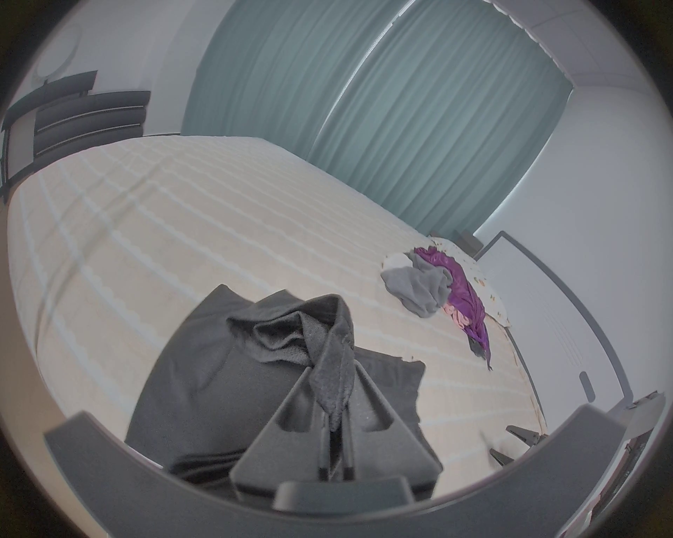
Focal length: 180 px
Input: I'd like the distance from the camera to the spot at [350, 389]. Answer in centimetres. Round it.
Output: 6 centimetres
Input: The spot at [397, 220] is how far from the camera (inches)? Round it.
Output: 47 inches
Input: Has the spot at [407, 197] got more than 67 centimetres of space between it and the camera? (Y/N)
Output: Y
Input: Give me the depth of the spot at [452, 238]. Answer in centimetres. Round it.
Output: 159 centimetres
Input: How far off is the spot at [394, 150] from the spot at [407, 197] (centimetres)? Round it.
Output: 41 centimetres
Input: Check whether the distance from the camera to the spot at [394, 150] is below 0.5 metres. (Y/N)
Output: N
